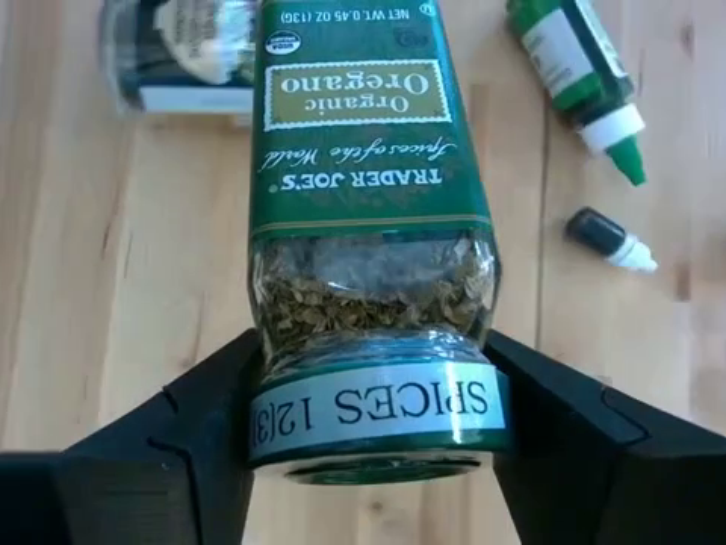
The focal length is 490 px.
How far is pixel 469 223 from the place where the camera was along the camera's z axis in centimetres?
8.2

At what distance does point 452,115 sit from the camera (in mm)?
92

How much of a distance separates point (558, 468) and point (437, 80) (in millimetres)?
71

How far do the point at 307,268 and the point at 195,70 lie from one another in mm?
166

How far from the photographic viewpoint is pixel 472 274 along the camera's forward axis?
80 millimetres

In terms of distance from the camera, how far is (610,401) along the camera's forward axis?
0.074m

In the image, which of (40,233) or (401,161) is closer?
(401,161)

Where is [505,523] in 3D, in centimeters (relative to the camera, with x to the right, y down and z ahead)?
(7.2, 12.8, 25.5)

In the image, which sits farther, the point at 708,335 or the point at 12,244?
the point at 708,335

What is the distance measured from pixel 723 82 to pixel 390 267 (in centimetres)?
31.6

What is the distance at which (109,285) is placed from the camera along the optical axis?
0.786ft

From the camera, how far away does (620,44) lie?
0.288 meters

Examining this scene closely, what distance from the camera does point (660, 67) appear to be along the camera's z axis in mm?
290

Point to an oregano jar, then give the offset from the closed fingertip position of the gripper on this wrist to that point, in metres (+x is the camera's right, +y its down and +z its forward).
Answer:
[371,241], offset (-0.002, -0.023, -0.031)

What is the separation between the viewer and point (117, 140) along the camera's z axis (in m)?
0.247

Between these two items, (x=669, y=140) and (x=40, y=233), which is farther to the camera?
(x=669, y=140)

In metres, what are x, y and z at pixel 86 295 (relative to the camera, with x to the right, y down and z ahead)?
(-0.139, 0.012, 0.238)
